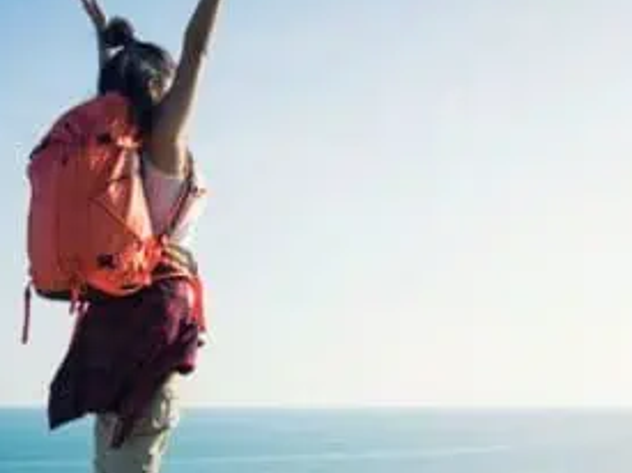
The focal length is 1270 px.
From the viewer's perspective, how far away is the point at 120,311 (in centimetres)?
537

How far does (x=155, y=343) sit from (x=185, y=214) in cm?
58

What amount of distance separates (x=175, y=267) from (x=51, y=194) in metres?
0.64

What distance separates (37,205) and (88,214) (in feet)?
0.86

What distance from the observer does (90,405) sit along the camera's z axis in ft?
17.6

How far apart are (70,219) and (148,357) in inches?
26.3

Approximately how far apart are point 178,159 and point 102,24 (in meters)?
1.20

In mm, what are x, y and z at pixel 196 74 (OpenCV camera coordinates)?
(-477, -653, 5267)

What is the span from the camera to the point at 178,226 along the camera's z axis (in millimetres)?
5512

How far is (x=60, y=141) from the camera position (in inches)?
203

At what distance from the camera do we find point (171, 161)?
5383 mm

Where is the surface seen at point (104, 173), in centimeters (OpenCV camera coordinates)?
(-82, -24, 510)

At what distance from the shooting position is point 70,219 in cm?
507

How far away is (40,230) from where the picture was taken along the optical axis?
17.0ft

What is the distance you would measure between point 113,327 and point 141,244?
42cm

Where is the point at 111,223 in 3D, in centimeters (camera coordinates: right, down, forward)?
(-79, -5, 508)

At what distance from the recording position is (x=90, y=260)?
5065mm

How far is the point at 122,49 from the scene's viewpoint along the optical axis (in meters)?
5.66
